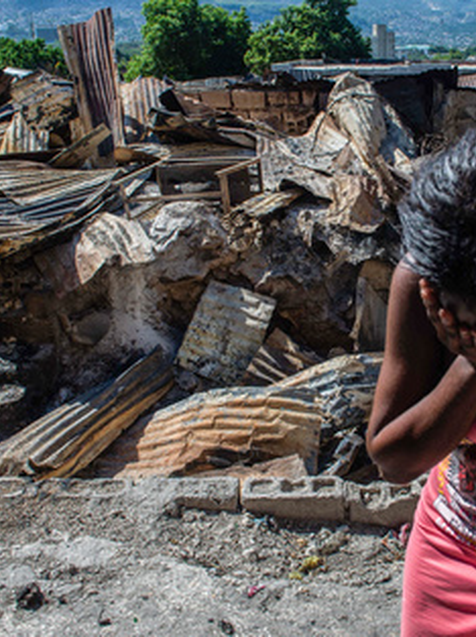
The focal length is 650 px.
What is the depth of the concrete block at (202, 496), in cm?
361.1
